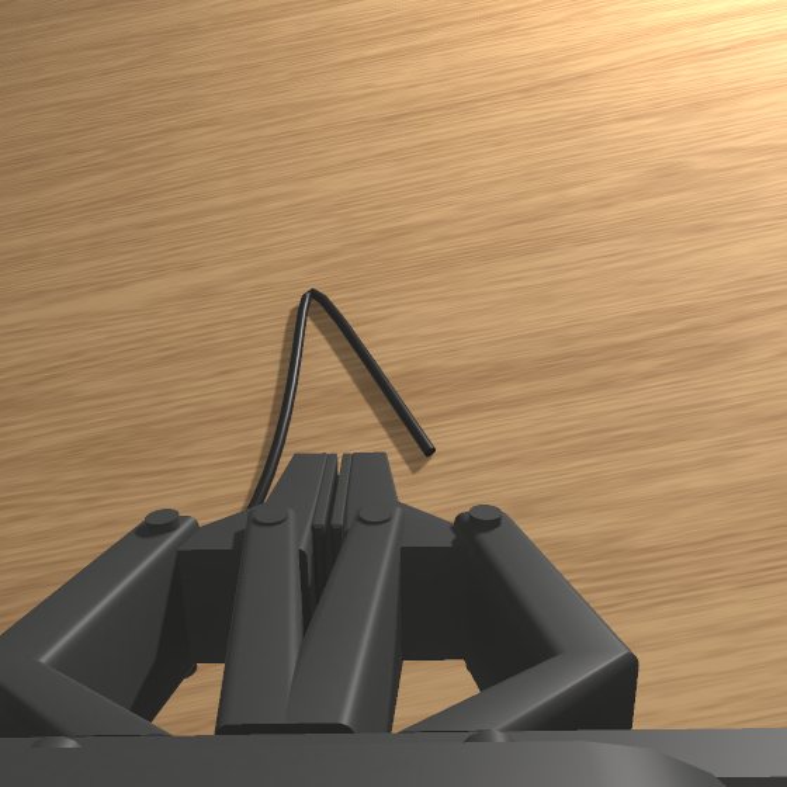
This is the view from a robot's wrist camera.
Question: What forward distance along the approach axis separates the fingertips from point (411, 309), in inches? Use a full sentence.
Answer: Measured along the approach axis, the fingertips are short of point (411, 309) by 9.0 in.

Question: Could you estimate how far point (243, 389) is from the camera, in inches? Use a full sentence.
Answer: Point (243, 389) is at a depth of 13.0 in.

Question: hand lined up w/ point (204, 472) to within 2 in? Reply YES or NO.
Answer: NO

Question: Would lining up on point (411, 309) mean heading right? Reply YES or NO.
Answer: YES

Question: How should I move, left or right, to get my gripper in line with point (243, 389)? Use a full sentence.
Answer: To bring the tool in line with point (243, 389), nudge it left.

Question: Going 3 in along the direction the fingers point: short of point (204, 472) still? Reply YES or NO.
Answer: YES

